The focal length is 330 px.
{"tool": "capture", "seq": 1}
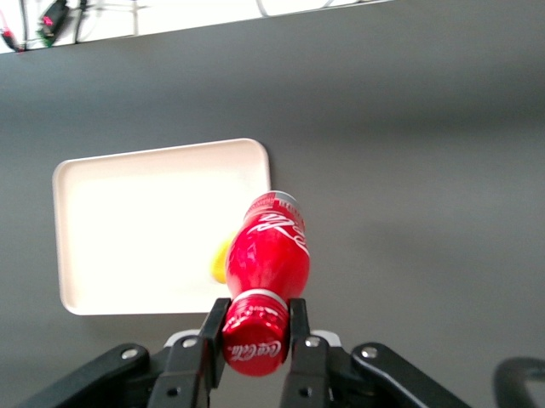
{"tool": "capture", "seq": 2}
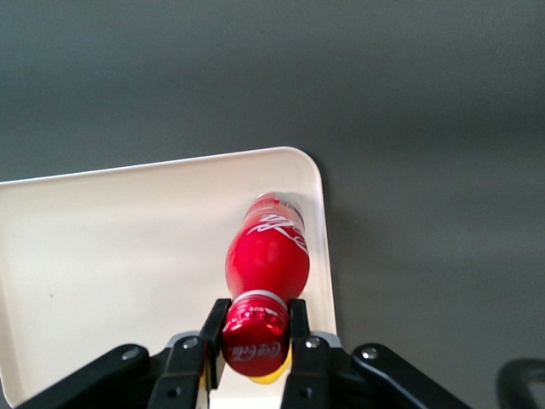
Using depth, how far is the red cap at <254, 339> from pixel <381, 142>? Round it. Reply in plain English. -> Around 9 inches.
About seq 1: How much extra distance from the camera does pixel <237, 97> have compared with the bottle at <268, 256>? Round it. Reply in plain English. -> I'd say 14 inches.
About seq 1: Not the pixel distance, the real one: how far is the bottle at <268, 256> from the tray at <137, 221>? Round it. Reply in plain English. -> Approximately 17 inches.
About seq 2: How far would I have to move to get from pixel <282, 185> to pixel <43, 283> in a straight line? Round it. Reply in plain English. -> Just about 11 inches.
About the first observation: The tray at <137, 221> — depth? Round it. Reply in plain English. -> The camera is 21 inches from the tray at <137, 221>.
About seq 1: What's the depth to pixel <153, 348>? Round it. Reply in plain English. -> About 21 inches from the camera.
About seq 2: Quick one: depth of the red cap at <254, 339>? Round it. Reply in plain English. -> About 5 inches from the camera.
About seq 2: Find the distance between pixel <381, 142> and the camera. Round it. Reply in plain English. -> Approximately 12 inches.
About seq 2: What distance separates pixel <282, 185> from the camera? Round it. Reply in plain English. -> That's 13 inches.
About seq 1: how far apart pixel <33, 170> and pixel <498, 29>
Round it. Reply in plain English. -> I get 30 inches.
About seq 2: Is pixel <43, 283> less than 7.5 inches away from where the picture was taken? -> no
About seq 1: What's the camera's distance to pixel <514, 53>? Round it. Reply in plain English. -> 18 inches.
